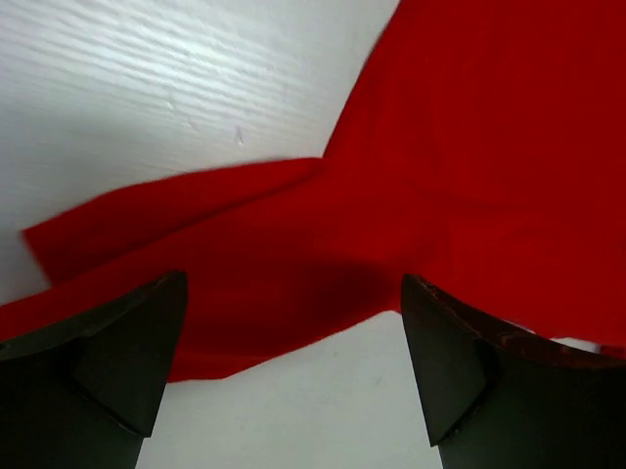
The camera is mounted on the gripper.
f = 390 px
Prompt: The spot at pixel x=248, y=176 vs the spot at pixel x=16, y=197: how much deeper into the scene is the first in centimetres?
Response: ~3.6 cm

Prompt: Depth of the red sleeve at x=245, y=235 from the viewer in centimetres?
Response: ~18.6 cm

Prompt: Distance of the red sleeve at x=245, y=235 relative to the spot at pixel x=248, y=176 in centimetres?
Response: ~2.9 cm

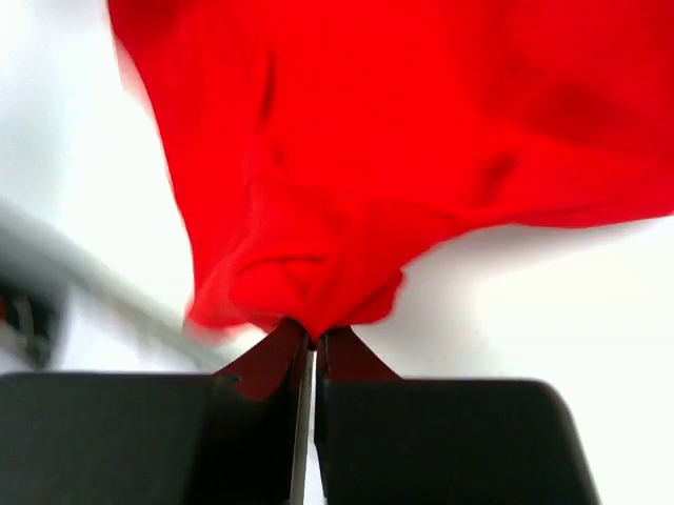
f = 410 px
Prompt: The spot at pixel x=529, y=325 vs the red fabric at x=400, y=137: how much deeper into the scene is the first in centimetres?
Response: ~4.1 cm

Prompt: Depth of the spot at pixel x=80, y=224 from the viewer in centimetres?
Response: ~41.0 cm

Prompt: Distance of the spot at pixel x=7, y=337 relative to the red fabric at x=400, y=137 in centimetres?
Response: ~47.3 cm

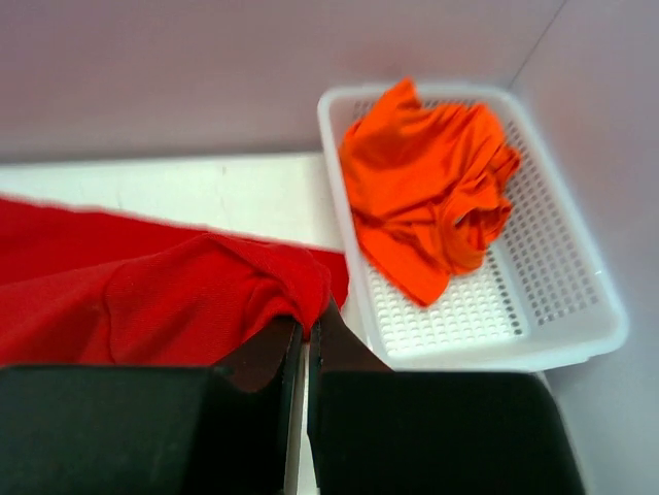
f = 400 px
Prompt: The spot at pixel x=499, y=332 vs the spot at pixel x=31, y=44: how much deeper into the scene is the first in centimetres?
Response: ~10.6 cm

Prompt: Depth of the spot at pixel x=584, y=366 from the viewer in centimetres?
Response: ~44.9 cm

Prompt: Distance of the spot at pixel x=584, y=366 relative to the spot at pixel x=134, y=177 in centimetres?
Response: ~57.9 cm

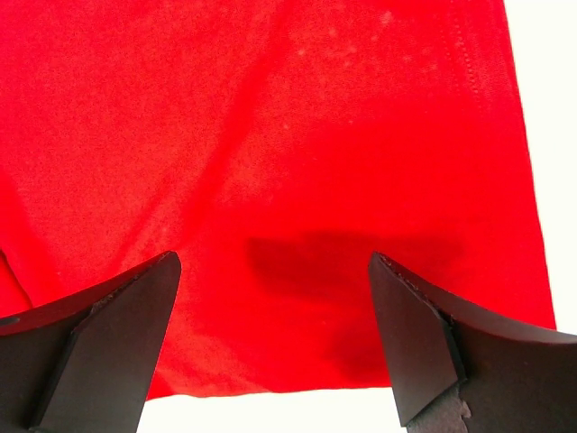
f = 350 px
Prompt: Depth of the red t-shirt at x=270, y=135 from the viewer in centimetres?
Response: ~17.4 cm

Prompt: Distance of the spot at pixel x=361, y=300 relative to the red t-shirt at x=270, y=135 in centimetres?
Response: ~9.8 cm

